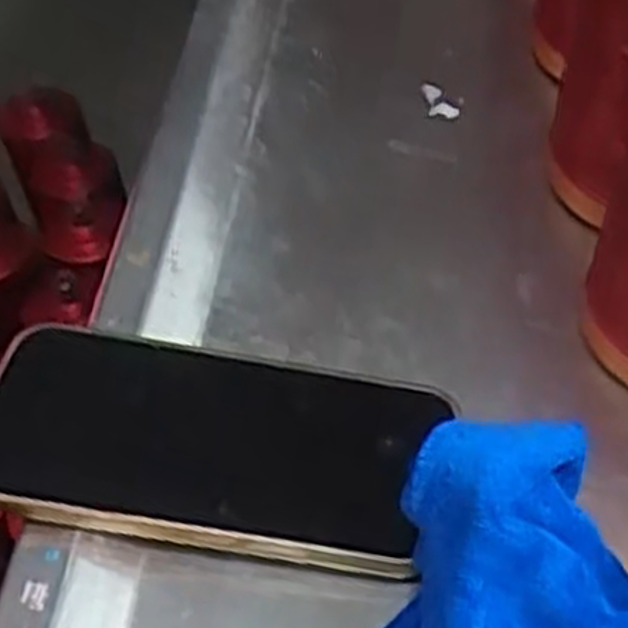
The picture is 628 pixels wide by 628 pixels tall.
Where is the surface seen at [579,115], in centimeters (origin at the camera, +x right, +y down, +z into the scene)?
(11.5, -8.6, 46.3)

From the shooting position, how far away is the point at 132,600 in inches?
13.50

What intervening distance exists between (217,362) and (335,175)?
0.133 metres

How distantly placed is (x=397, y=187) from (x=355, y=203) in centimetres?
2.2

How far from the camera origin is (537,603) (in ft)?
0.907

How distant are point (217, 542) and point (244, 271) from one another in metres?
0.132

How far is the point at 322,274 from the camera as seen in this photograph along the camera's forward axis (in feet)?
1.453

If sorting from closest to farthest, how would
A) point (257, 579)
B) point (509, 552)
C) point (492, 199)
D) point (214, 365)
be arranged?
point (509, 552), point (257, 579), point (214, 365), point (492, 199)

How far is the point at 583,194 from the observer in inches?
17.95

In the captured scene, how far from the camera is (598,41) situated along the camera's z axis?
0.476 metres

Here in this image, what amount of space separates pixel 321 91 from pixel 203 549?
255 millimetres

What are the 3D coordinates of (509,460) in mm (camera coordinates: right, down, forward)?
(54, 40, 292)

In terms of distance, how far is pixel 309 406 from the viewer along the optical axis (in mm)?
384

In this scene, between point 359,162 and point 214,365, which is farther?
point 359,162

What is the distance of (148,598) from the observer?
0.343m

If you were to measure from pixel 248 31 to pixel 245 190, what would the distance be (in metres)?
0.118

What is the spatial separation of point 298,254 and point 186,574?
0.153 metres

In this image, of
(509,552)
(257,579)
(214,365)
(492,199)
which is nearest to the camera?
(509,552)

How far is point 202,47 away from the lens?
0.532 m

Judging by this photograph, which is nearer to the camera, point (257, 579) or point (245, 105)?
point (257, 579)

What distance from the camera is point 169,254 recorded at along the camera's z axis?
0.438 meters

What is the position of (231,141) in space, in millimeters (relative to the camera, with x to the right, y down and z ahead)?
(-34, -75, 496)

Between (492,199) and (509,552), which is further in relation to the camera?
(492,199)
